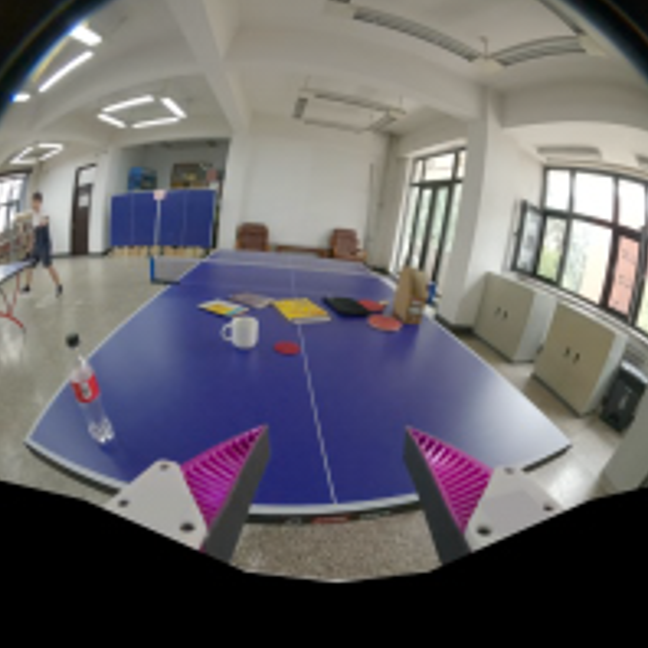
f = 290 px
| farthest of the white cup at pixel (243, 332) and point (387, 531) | Point (387, 531) |
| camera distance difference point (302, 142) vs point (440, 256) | 0.9 m |
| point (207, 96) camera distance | 3.9 m |
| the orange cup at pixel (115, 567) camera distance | Not found |
